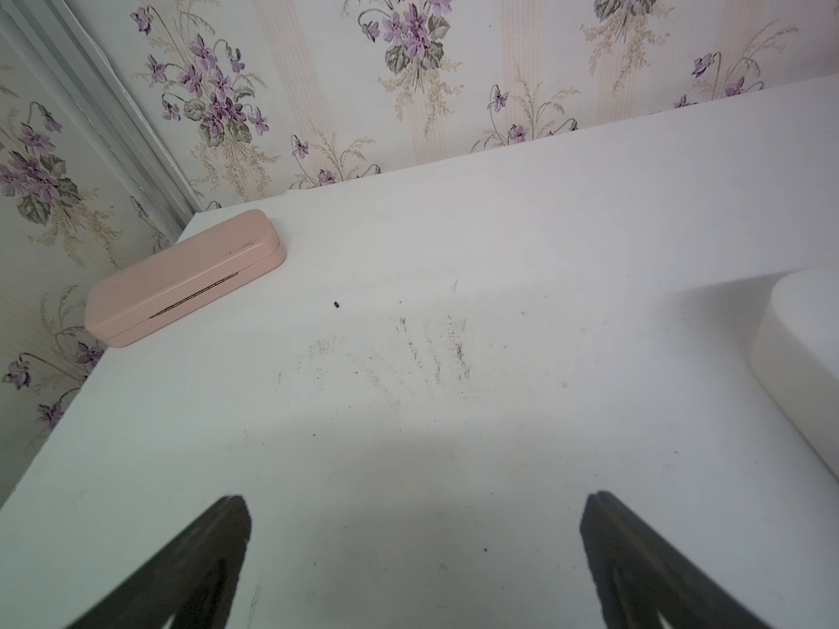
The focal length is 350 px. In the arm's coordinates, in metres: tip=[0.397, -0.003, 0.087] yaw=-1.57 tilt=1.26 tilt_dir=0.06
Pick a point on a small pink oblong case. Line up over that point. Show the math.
Small pink oblong case: pixel (169, 284)
Where the gripper would land: (455, 574)
Offset right in the picture ≈ -0.219 m
Offset up in the picture ≈ 0.189 m
Picture right, in the arm's axes = (cos(yaw), sin(yaw)) = (cos(-1.57), sin(-1.57)) = (0.001, -1.000)
Picture up, in the arm's axes = (-sin(yaw), cos(yaw)) = (1.000, 0.001)
Move = offset right × picture right + offset up × picture up = -0.219 × (0.001, -1.000) + 0.189 × (1.000, 0.001) = (0.189, 0.219) m
Target = tip + move = (0.397, -0.003) + (0.189, 0.219) = (0.586, 0.216) m
Distance to move = √(0.189² + 0.219²) = 0.289 m
Lined up before the move (within 0.02 m)? 0.289 ≥ 0.02, so no
